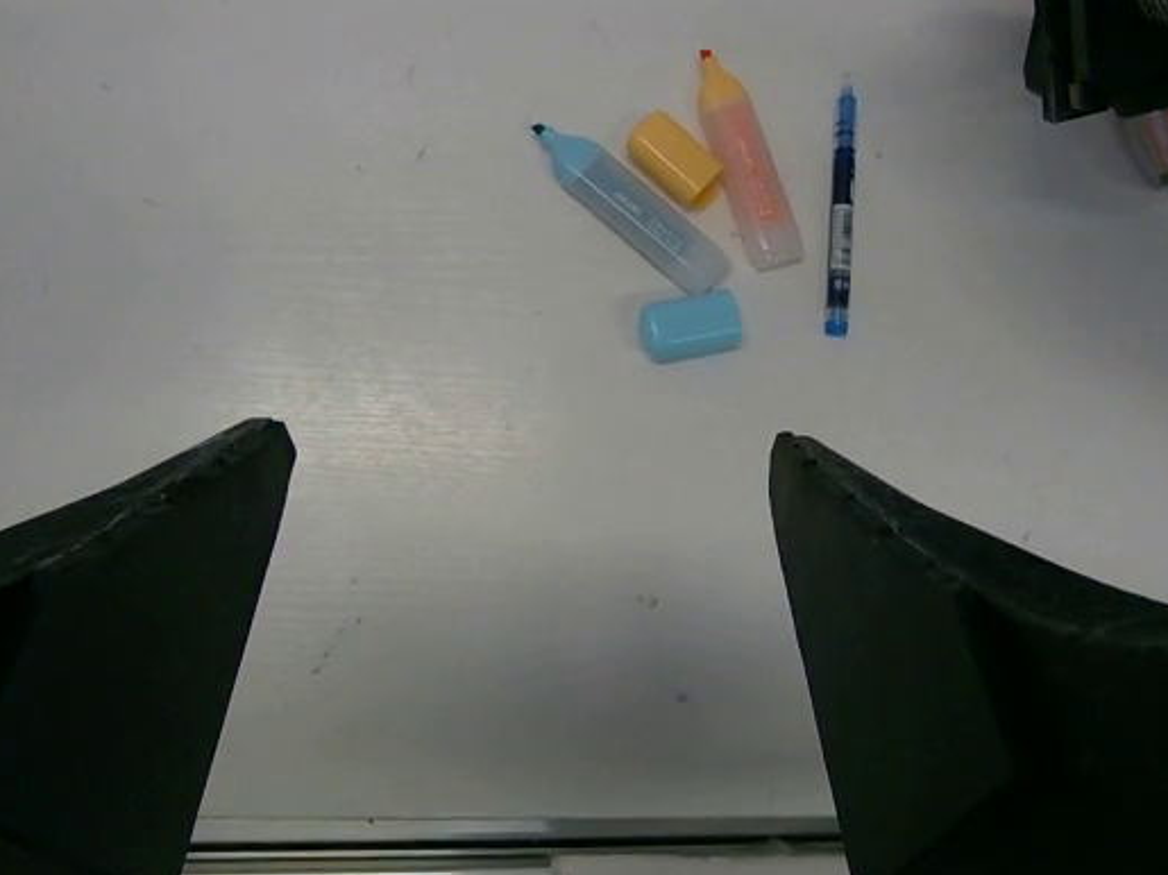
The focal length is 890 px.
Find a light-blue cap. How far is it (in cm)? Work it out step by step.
Location: (695, 325)
Opposite edges: (639, 335), (740, 319)
Size in the image = √((740 − 639)² + (335 − 319)²) = 102 px
Real size ≈ 4.2 cm
Depth = focal length × real size / size in the image = 890 × 4.2 / 102 = 36.6 cm
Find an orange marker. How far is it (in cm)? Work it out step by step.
Location: (747, 189)
Opposite edges: (705, 51), (780, 265)
Size in the image = √((780 − 705)² + (265 − 51)²) = 227 px
Real size ≈ 10.2 cm
Depth = focal length × real size / size in the image = 890 × 10.2 / 227 = 40.0 cm
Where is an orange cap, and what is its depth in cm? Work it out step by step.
Location: (674, 162)
Opposite edges: (655, 182), (695, 139)
Size in the image = √((695 − 655)² + (182 − 139)²) = 59 px
Real size ≈ 2.5 cm
Depth = focal length × real size / size in the image = 890 × 2.5 / 59 = 37.7 cm
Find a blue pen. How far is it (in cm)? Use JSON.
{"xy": [838, 205], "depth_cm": 39.0}
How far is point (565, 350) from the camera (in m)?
0.377
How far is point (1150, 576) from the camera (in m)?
0.375
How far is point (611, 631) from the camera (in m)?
0.357
